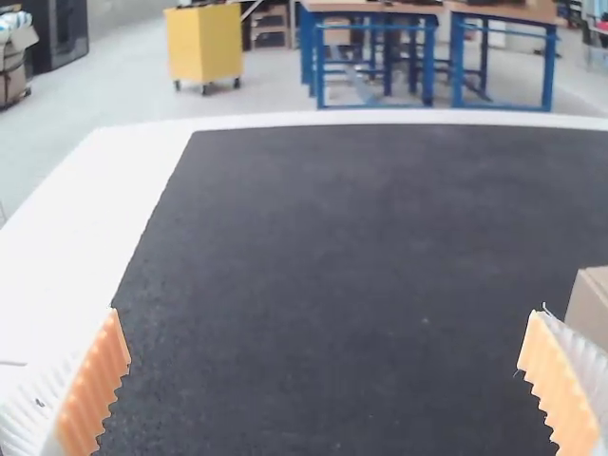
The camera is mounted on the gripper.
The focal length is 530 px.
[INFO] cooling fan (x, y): No cooling fan visible.
[INFO] the point at x=160, y=382-to-point at x=370, y=275 depth gap: 5.4 in.
[INFO] viewer distance to the box seen at x=590, y=301: 12.7 in.
[INFO] camera depth of the point at x=128, y=17: 311.9 in.
